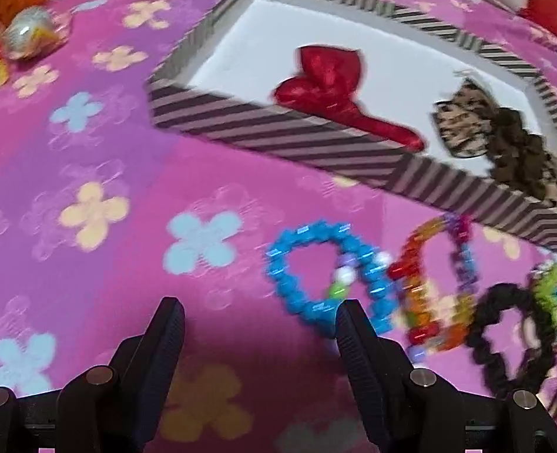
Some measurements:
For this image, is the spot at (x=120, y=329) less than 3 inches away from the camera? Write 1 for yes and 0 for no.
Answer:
0
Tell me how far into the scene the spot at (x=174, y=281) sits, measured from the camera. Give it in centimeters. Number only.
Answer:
16
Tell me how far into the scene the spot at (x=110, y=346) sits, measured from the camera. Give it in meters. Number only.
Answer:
0.14
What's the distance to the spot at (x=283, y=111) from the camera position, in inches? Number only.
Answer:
7
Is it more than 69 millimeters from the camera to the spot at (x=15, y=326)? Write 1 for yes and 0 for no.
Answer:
1
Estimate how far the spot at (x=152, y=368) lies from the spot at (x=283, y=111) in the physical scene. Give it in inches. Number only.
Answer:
5
